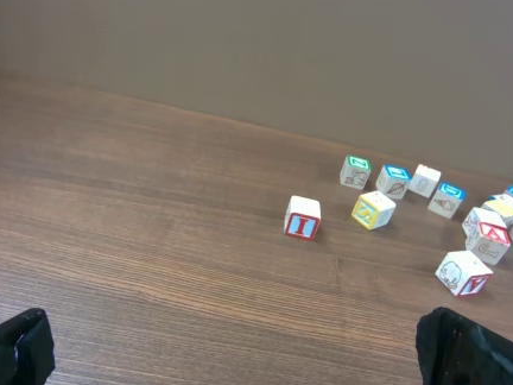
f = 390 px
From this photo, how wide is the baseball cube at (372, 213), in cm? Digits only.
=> 3.9
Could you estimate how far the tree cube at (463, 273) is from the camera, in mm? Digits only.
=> 353
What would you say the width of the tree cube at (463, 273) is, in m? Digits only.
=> 0.043
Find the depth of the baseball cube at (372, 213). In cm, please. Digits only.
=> 42.4
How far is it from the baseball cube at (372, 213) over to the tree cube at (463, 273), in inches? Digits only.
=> 4.2
